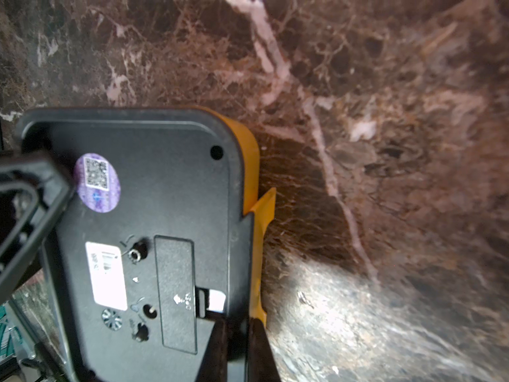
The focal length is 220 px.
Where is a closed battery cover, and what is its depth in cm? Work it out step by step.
Location: (176, 294)
Endpoints: (173, 237), (177, 349)
Span in pixels = √((177 - 173)² + (349 - 237)²) = 112 px
Real span ≈ 5.4 cm
Depth = focal length · real span / span in pixels = 220 · 5.4 / 112 = 10.6 cm
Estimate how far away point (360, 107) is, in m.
0.09
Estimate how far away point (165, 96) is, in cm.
13.6
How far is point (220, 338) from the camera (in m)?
0.08
